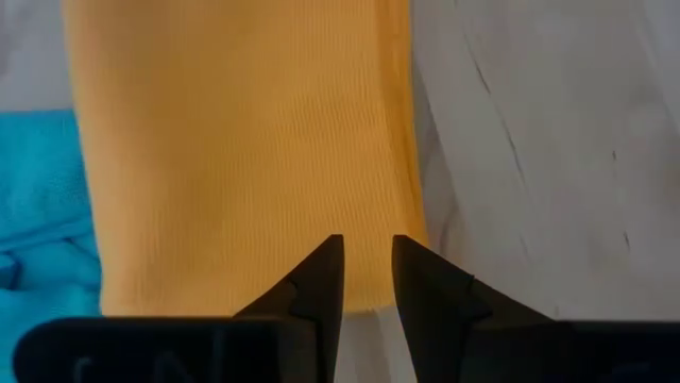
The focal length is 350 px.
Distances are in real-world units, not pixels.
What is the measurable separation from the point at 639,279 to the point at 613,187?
39mm

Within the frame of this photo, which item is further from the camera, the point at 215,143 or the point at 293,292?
the point at 215,143

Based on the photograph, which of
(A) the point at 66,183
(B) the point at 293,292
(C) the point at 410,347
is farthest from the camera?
(A) the point at 66,183

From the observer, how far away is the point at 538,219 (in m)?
0.151

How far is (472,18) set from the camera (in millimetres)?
167

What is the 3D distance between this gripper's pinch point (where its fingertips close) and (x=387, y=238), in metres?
0.037

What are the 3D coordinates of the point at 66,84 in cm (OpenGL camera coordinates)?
(-16.3, 6.5, -20.1)

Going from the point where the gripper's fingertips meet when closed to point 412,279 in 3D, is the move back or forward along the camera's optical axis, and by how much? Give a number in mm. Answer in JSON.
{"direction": "back", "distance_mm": 25}

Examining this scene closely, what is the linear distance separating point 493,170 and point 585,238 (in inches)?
1.89

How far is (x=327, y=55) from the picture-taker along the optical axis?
15.8cm

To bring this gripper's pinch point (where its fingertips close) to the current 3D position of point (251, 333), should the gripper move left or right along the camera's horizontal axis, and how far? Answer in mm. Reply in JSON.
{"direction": "left", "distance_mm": 19}

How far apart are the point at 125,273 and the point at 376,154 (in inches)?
4.61

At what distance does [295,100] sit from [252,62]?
1.11 inches

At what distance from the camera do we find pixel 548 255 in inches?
5.85

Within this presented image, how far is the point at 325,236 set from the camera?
14.7cm

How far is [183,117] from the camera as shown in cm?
15.3

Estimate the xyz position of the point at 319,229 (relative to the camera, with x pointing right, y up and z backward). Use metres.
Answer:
(-0.010, -0.015, -0.147)

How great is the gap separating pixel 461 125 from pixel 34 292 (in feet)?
0.731

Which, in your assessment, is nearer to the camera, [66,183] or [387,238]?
[387,238]

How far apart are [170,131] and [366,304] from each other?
114 mm

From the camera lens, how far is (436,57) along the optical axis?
0.168 meters

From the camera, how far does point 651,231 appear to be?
0.472 feet

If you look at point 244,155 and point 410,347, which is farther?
point 244,155

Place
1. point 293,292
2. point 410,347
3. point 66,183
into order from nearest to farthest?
point 293,292
point 410,347
point 66,183

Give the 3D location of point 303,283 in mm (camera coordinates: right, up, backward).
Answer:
(-8, -18, -72)

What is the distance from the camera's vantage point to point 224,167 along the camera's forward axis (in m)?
0.153

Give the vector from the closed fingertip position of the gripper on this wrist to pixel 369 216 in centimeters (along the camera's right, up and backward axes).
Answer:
(0.1, 1.0, -3.7)
